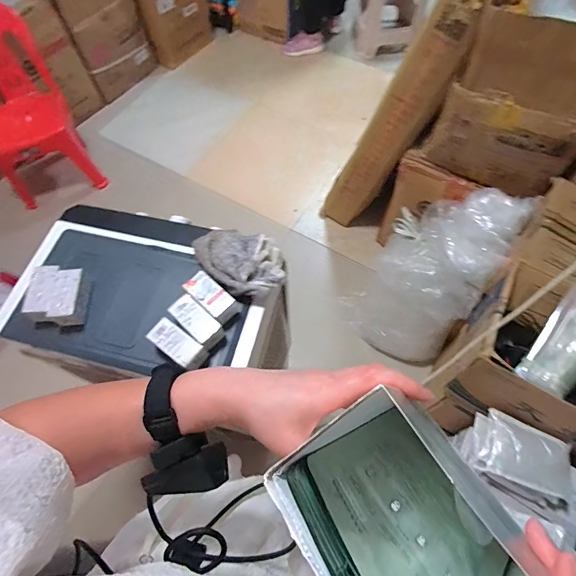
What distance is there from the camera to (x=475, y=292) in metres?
1.100

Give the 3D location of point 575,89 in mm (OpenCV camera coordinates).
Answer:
(636, -439, 855)

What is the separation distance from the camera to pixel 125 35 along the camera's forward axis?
6.425 feet

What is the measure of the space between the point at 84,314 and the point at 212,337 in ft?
0.742

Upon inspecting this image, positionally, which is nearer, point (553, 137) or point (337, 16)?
point (553, 137)

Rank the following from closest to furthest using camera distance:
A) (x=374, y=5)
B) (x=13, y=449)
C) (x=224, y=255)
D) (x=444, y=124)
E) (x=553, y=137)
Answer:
(x=13, y=449) < (x=224, y=255) < (x=553, y=137) < (x=444, y=124) < (x=374, y=5)

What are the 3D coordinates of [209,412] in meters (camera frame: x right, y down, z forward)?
(-0.061, 0.097, 0.302)

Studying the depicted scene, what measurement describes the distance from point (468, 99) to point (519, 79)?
0.117 metres

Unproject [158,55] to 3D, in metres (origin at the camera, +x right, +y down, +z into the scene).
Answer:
(-0.720, -1.298, 2.159)

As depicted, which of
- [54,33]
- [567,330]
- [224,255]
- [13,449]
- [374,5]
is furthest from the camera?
[374,5]

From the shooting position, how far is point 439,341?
127.9cm

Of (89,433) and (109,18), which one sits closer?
(89,433)

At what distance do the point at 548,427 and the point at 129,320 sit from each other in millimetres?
904

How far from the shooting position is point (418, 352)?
4.359ft

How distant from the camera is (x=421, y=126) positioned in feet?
3.781

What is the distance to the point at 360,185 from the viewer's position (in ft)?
4.698

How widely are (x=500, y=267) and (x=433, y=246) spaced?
207 mm

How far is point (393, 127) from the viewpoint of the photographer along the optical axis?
1.182 meters

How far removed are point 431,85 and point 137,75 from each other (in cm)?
174.6

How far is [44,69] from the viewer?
1.715 meters

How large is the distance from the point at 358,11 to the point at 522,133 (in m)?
1.773

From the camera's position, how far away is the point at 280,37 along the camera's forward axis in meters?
2.313

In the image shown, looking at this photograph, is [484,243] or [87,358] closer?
[87,358]
